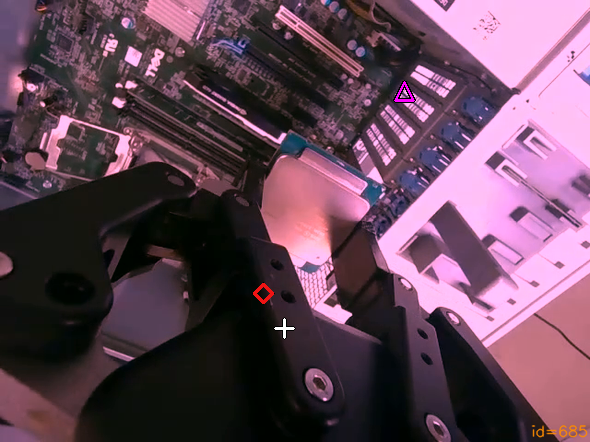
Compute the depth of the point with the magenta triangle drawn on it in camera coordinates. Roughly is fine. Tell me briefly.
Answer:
The depth is 32 cm.
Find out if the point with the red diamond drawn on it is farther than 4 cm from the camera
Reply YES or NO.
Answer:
YES
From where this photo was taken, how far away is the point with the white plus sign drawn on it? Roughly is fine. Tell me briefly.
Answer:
The depth is 7 cm.
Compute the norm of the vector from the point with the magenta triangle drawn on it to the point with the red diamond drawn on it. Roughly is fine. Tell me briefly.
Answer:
I'd say 29 cm.
